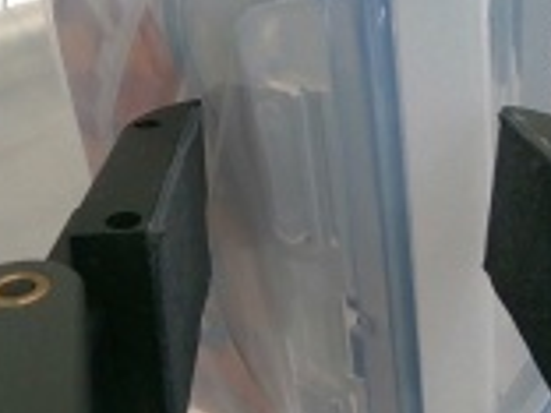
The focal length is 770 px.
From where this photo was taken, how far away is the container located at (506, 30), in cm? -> 14.2 cm
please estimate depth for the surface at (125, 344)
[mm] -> 86 mm
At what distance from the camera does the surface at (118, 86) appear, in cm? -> 16.1 cm
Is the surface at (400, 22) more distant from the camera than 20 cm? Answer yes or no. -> No
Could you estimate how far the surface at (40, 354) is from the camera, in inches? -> 2.7 in
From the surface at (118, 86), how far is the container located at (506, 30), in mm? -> 79 mm
